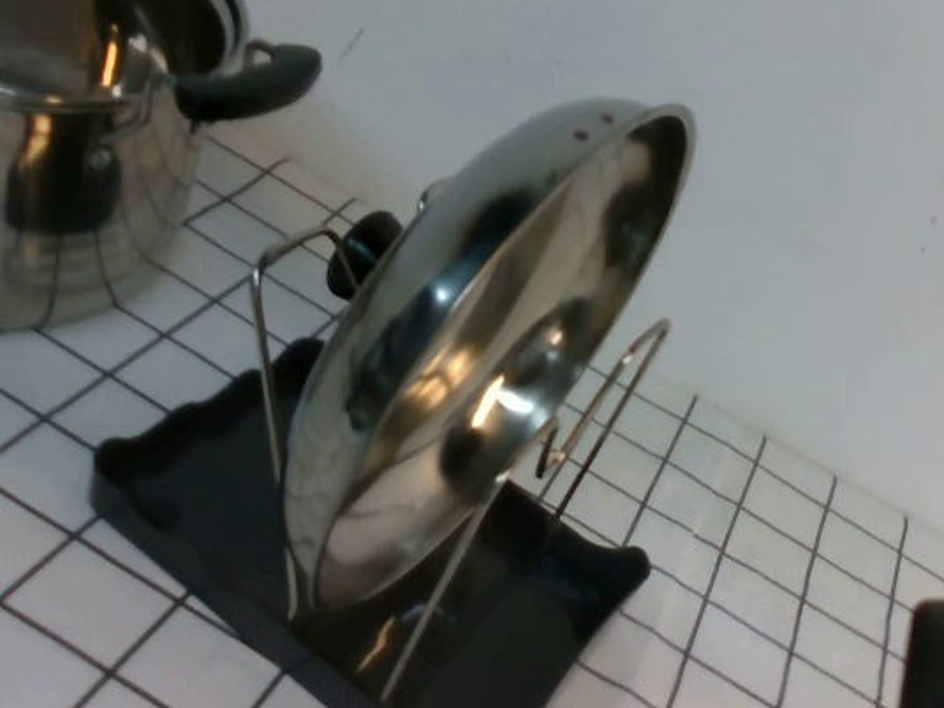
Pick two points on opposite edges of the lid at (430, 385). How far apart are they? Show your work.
Real size ≈ 18.3 cm
Opposite edges: (296, 564), (640, 106)
Apparent size = √((640 − 296)² + (564 − 106)²) = 573 px
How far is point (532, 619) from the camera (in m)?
0.481
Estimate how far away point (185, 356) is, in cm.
51.4
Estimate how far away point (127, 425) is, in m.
0.469
